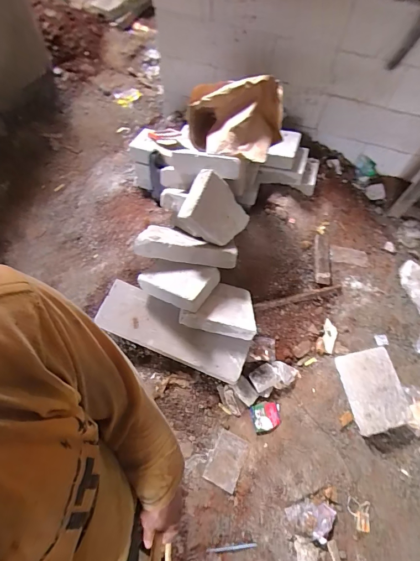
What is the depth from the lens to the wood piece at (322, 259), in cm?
156.4
